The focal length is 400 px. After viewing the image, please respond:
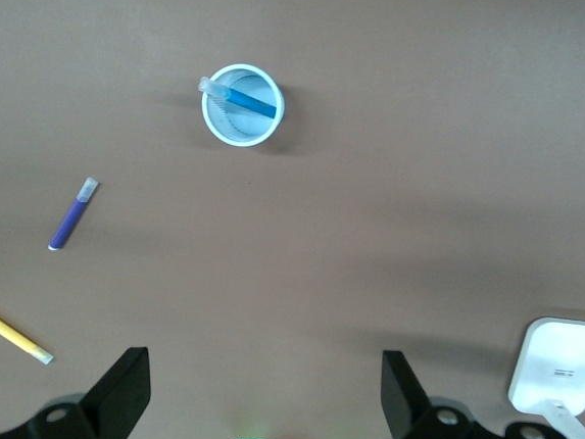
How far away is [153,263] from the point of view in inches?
23.99

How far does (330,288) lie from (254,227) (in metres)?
0.149

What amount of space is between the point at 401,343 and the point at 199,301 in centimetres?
32.7

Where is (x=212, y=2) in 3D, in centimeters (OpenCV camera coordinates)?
(-10.2, -27.9, 50.3)

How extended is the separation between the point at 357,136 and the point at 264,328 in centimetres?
32.9

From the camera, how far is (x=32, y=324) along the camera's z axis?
650 mm

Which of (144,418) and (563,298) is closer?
(563,298)

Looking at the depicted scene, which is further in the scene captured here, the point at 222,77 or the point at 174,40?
the point at 174,40

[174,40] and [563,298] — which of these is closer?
[174,40]

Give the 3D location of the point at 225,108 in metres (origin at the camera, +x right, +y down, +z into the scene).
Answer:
(-0.089, -0.147, 0.523)

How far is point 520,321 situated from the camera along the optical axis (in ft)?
1.990

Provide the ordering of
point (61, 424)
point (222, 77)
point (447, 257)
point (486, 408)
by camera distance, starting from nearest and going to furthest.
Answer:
point (61, 424), point (222, 77), point (447, 257), point (486, 408)

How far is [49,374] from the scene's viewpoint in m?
0.676

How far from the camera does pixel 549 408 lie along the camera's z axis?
0.620 m

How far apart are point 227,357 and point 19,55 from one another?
53.4cm

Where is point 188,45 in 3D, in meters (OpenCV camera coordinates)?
(-0.138, -0.230, 0.519)

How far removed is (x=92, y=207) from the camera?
589 mm

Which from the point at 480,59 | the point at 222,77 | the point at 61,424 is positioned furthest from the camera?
the point at 480,59

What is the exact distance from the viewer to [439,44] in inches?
19.80

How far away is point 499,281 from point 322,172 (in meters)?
0.316

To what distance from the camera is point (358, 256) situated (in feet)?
1.936

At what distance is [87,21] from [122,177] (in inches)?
8.22

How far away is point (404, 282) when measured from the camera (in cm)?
59.8
